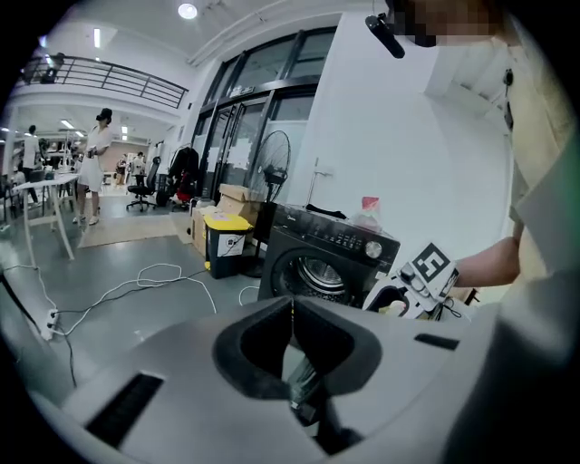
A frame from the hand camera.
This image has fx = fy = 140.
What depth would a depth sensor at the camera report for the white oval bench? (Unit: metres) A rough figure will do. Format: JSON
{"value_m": null}
Find the distance between pixel (283, 171) and the machine at (326, 258). (Unit: metres) A rough figure will do. Format: JSON
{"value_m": 1.0}
